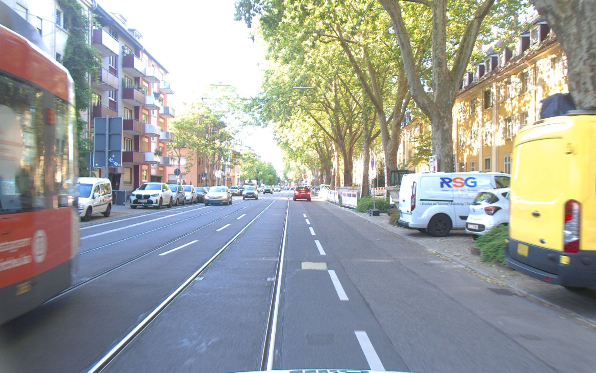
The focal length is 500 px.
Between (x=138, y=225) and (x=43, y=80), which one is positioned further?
(x=138, y=225)

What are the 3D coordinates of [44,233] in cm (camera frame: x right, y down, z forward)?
(-278, 52, 540)

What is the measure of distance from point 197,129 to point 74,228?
67.6 metres

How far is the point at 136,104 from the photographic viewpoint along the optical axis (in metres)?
49.4

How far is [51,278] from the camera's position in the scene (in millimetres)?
5597

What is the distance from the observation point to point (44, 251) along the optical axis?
5.39 meters

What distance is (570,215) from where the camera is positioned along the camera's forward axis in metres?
6.31

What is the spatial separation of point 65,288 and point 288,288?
126 inches

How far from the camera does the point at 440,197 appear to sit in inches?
622

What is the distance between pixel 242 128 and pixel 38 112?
73.7m

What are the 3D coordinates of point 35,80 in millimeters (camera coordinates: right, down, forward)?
(-2793, -1029, 5238)

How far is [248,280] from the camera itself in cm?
797

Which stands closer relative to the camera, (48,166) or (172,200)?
(48,166)

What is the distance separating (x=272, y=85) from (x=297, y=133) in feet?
61.9

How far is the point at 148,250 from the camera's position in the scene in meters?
11.5

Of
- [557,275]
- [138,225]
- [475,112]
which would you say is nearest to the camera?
[557,275]

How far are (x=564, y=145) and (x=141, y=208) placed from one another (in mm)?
28153

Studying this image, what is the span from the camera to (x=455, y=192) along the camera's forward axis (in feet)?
51.8

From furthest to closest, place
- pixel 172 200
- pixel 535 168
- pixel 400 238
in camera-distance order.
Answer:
pixel 172 200 → pixel 400 238 → pixel 535 168

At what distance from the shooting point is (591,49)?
10004 mm

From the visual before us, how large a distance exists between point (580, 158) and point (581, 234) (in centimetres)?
89

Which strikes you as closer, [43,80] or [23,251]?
[23,251]

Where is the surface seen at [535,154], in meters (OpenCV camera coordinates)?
(3.33, -0.40, 7.17)
